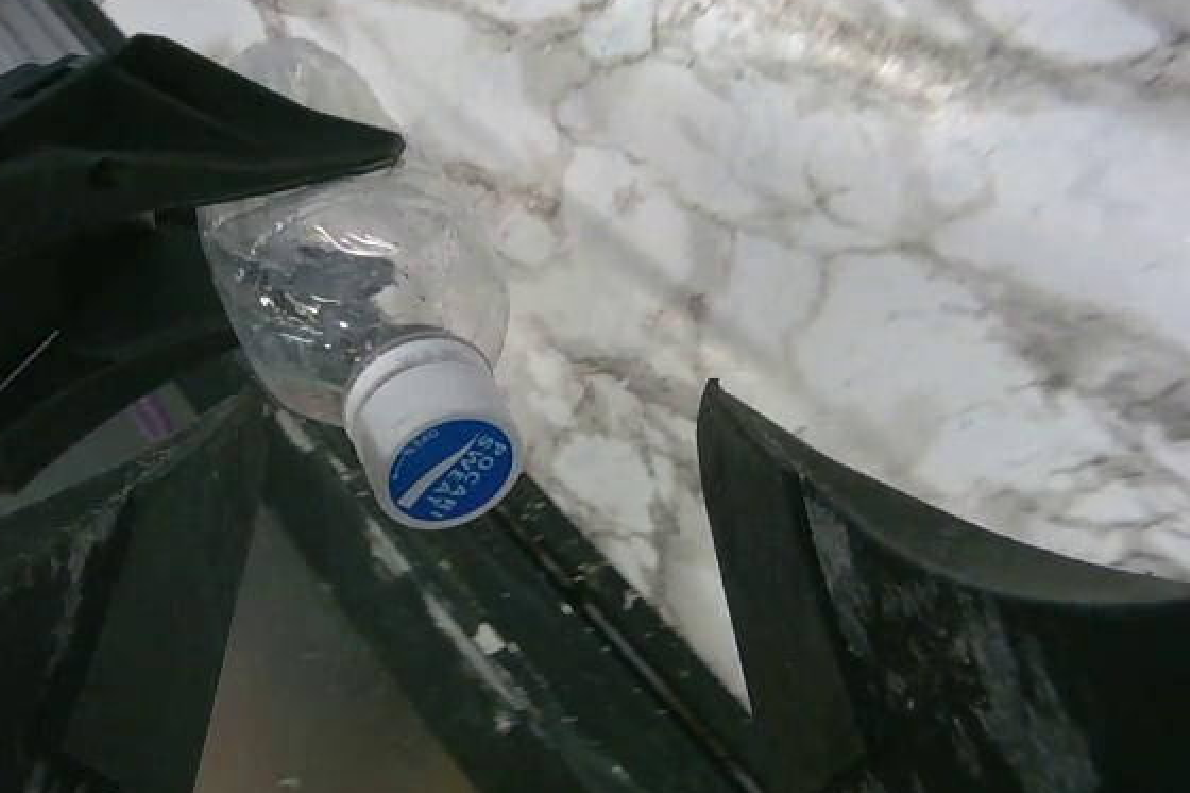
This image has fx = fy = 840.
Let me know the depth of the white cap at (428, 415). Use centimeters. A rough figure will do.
15 cm
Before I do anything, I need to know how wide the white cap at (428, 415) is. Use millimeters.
28 mm
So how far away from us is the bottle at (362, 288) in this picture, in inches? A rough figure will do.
7 in
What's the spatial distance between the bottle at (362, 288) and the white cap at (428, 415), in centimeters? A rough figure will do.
4 cm
